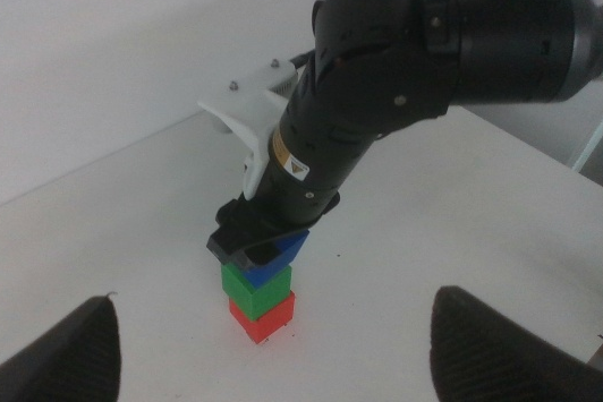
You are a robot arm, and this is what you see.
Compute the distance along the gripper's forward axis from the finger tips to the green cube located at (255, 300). 0.323 m
